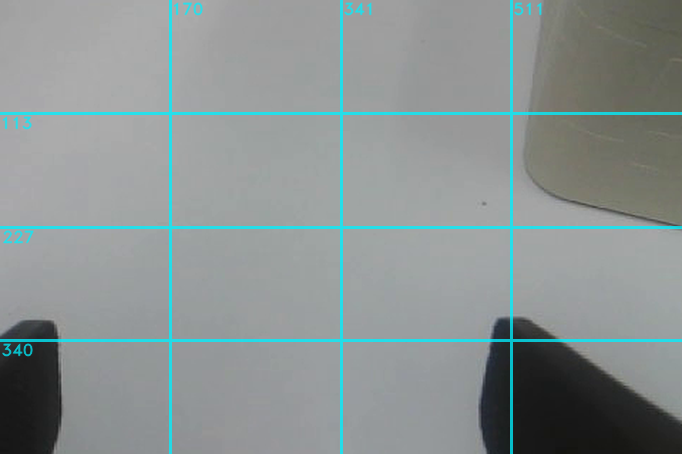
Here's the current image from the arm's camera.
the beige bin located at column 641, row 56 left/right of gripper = right
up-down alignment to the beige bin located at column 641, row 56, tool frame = up: 3 mm
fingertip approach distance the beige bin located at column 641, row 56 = 261 mm
